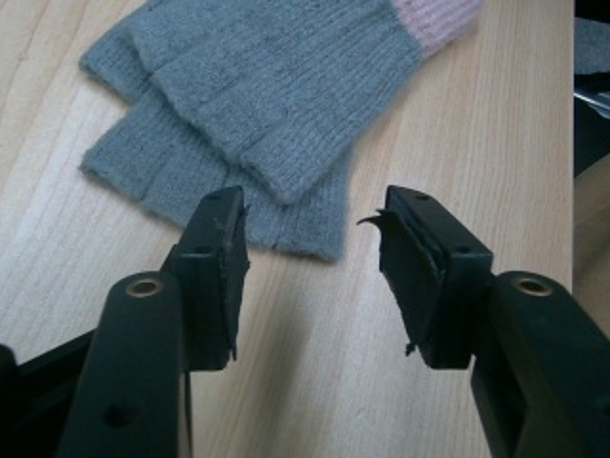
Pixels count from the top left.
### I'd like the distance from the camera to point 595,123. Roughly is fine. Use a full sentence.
From where the picture was taken, point 595,123 is about 13 inches away.

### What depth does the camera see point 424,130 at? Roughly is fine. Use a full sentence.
In camera coordinates, point 424,130 has a depth of 7 inches.

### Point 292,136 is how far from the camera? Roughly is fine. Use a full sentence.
Looking through the camera, point 292,136 is about 6 inches away.

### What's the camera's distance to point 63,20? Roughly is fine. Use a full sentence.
Point 63,20 sits 7 inches from the camera.

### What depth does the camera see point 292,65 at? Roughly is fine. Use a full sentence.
Seen from the camera, point 292,65 lies at a depth of 7 inches.

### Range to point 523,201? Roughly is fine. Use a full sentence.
Relative to the camera, point 523,201 sits at a depth of 7 inches.

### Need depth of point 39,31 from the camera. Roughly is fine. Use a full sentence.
Point 39,31 sits 6 inches from the camera.

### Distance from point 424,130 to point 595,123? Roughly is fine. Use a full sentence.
Point 424,130 lies at a distance from point 595,123 of about 9 inches.

